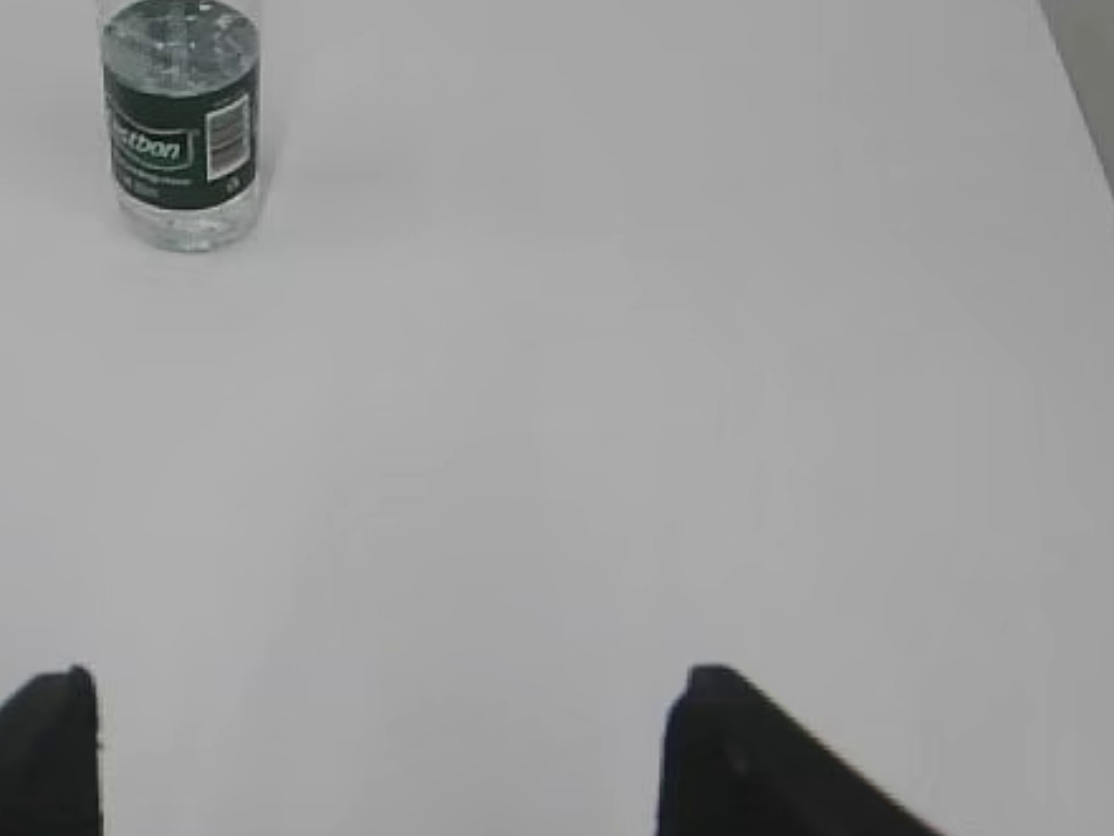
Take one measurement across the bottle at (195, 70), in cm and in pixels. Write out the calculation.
Real size ≈ 5.5 cm
Edges: (104, 70), (258, 70)
Apparent size = 258 − 104 = 154 px
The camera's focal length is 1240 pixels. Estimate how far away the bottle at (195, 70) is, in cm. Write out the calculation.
Distance = focal length × real size ÷ apparent size = 1240 × 5.5 ÷ 154 = 44.3 cm
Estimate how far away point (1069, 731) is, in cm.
39.8
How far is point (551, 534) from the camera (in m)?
0.431
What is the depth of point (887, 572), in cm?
43.1
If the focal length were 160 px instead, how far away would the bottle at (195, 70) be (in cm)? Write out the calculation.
Distance = focal length × real size ÷ apparent size = 160 × 5.5 ÷ 154 = 5.7 cm
